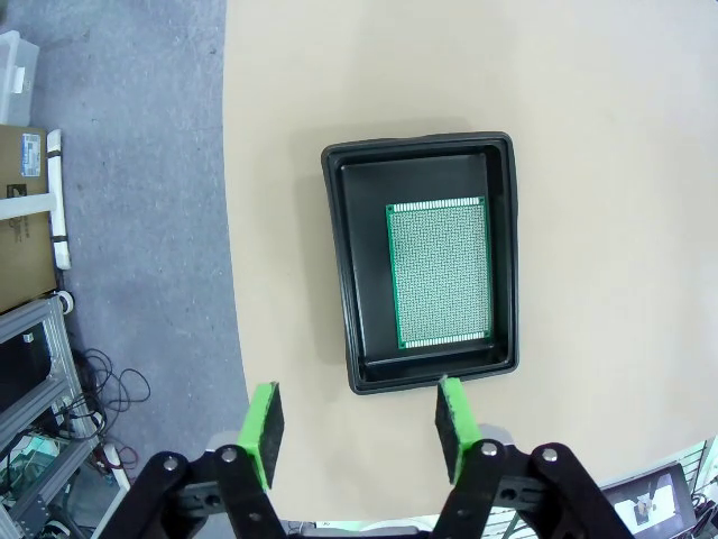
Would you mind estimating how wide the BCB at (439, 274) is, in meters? Roughly 0.082 meters.
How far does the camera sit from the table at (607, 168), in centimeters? Roughly 30.5 centimeters.
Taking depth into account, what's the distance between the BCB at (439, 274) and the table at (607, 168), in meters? Roughly 0.183 meters.
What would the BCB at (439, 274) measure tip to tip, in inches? Roughly 4.7 inches.
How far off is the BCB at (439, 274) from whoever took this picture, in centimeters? Roughly 31.9 centimeters.
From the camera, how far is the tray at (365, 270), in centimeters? Roughly 31.6 centimeters.
